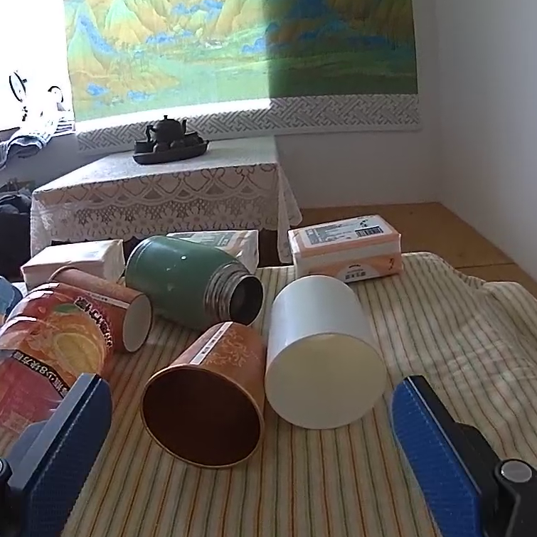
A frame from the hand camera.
If a loop walks image rows from top to bottom, which of the green flask or the orange paper cup located at x=209, y=395 does it hit first? The green flask
If the items were listed from top to bottom as they appear in the image, would the orange paper cup located at x=209, y=395 come before the green flask? No
If the box drawn around the orange paper cup located at x=209, y=395 is expanded until it covers the white cup located at x=323, y=363 too, which vertical edge of the box stays where it was, the right or left one? Left
In a mirror-image copy of this photo, is the green flask to the left or right of the white cup located at x=323, y=363? Right
